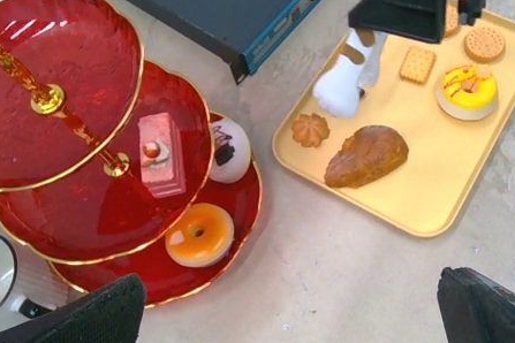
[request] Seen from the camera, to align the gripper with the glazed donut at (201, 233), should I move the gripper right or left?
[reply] left
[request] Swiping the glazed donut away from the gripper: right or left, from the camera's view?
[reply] left
